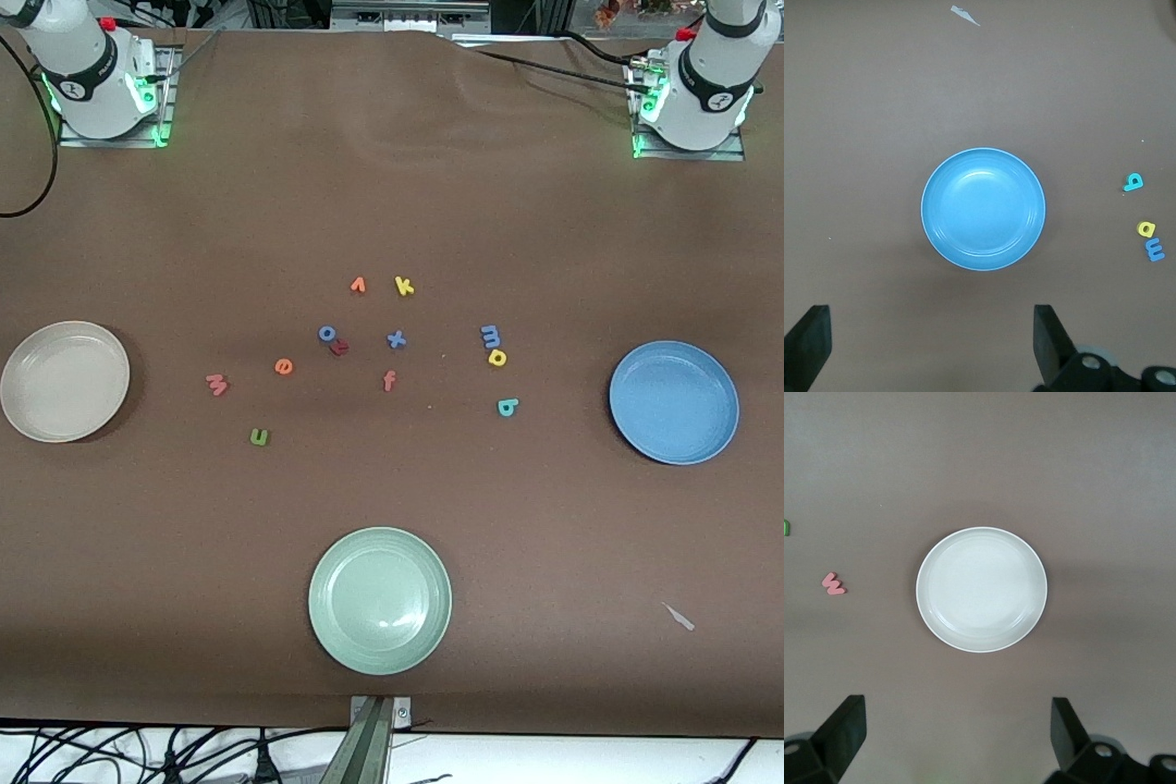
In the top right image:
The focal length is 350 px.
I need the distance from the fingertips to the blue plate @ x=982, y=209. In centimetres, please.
The straight-line distance between the gripper tips and the blue plate @ x=982, y=209 is 40 centimetres.
